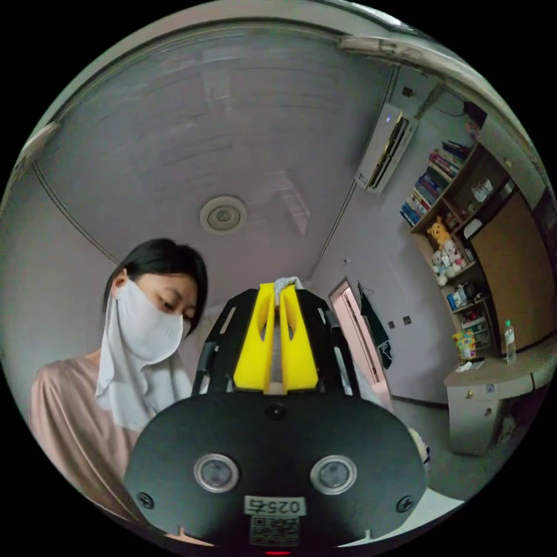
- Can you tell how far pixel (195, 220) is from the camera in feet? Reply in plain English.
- Its depth is about 4.3 feet.
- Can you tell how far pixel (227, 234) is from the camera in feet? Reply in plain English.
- Its depth is about 5.3 feet.
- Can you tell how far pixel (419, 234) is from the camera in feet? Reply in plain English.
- Its depth is about 2.9 feet.
